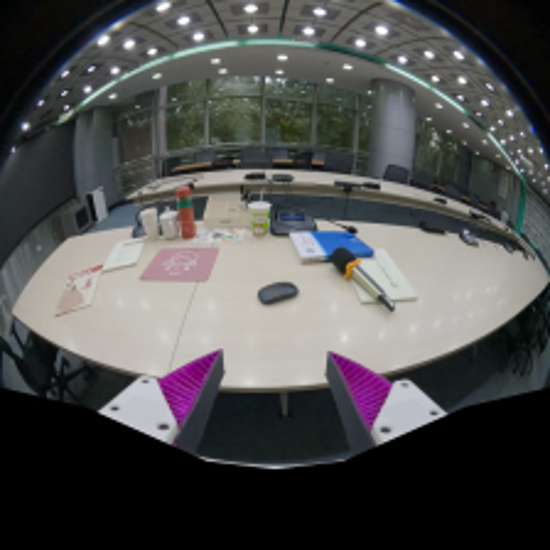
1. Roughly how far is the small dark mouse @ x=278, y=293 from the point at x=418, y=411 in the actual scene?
0.51 m.
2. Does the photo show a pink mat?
Yes.
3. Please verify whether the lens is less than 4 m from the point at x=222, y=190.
Yes.
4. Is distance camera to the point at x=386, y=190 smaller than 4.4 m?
Yes.
